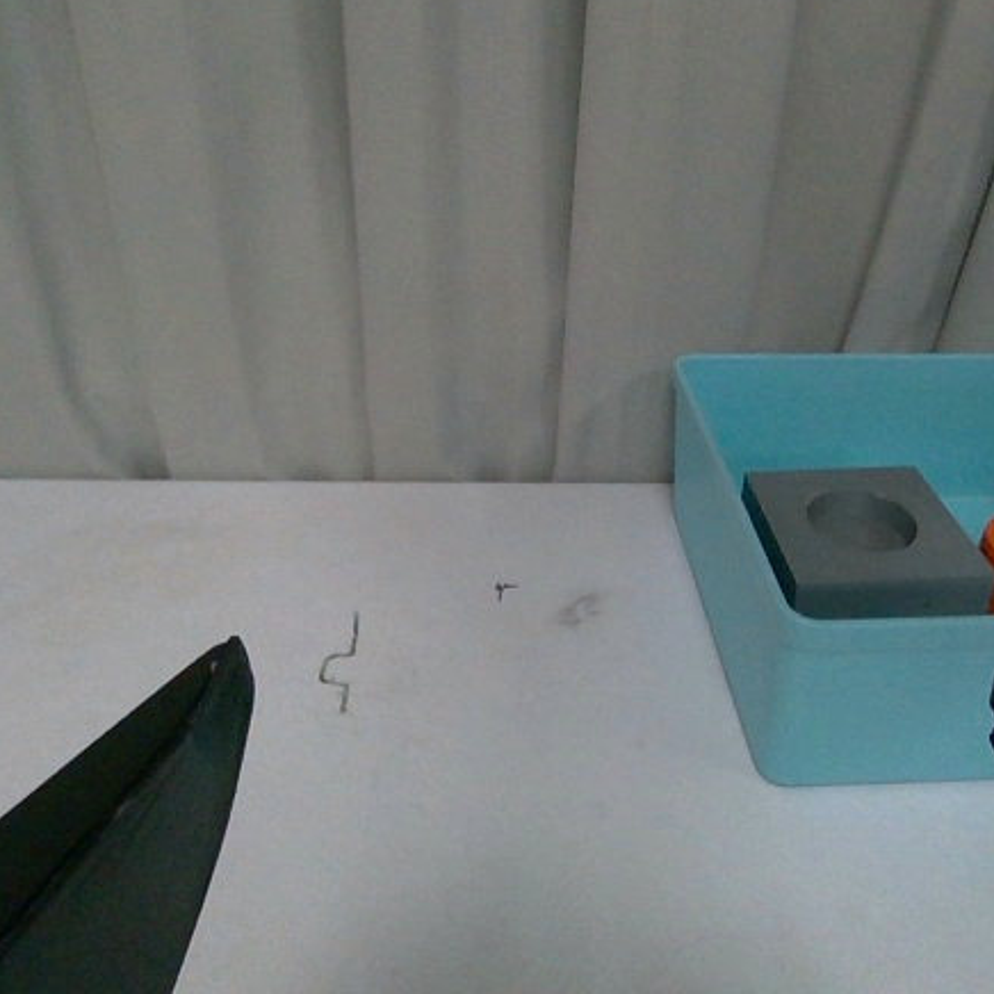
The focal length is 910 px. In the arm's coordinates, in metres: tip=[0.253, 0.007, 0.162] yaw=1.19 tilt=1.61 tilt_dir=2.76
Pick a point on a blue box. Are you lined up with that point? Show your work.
Blue box: at (844, 698)
Going straight down, the gripper lands: below the picture
Offset right in the picture ≈ 0.125 m
Offset up in the picture ≈ 0.192 m
Picture right, in the arm's axes = (cos(yaw), sin(yaw)) = (cos(1.19), sin(1.19)) = (0.372, 0.928)
Picture up, in the arm's axes = (-sin(yaw), cos(yaw)) = (-0.928, 0.372)
Move = offset right × picture right + offset up × picture up = 0.125 × (0.372, 0.928) + 0.192 × (-0.928, 0.372) = (-0.132, 0.187) m
Goal = tip + move = (0.253, 0.007) + (-0.132, 0.187) = (0.121, 0.194) m
Length of the move = √((-0.132)² + 0.187²) = 0.229 m
Lined up (within 0.02 m)? 0.229 ≥ 0.02, so no
